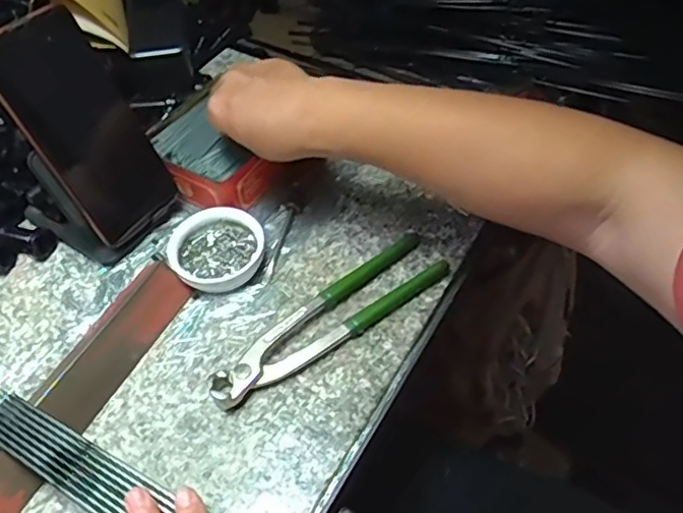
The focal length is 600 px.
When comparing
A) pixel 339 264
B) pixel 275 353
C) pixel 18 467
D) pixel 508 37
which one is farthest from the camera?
pixel 508 37

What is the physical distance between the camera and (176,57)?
1.899 ft

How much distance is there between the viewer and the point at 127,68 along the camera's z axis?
584 mm

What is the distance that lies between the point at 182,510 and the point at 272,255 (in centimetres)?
20.8

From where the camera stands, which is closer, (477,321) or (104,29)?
(104,29)

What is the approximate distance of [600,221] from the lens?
0.358 m

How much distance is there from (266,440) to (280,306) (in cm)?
10.6

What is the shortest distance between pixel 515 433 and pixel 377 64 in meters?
0.657

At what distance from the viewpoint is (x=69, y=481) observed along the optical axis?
0.366 metres

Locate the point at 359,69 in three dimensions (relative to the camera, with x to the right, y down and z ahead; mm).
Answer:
(21, -219, 706)

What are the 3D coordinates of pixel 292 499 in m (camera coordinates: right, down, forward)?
(-0.031, 0.151, 0.375)

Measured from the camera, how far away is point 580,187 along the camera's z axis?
35.3cm

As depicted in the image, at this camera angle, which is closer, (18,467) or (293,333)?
(18,467)

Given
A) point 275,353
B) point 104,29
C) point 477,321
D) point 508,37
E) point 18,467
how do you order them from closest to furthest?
point 18,467, point 275,353, point 104,29, point 508,37, point 477,321

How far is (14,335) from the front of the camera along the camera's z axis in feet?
1.501

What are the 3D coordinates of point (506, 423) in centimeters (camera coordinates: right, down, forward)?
(27.5, 27.9, 100.3)

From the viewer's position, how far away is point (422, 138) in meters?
0.383

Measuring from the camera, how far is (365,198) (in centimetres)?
53.5

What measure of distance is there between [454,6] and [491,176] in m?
0.383

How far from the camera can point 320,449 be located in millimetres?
393

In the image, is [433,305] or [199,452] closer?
[199,452]

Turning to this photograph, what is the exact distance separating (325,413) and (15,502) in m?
0.199

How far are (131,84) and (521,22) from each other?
413 mm
